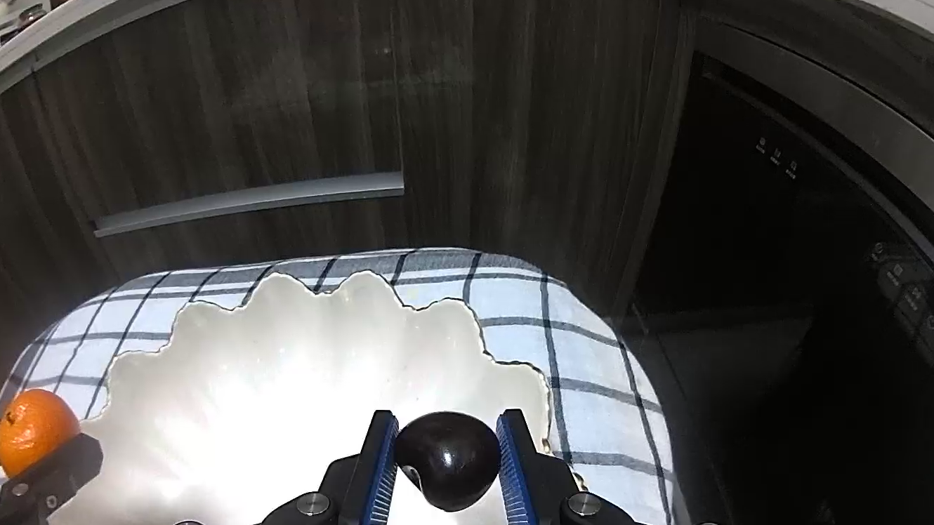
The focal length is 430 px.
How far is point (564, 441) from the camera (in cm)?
24.8
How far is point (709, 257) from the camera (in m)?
0.51
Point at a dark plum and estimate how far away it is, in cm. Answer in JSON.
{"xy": [448, 469], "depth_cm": 10.4}
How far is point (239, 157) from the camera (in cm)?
55.9
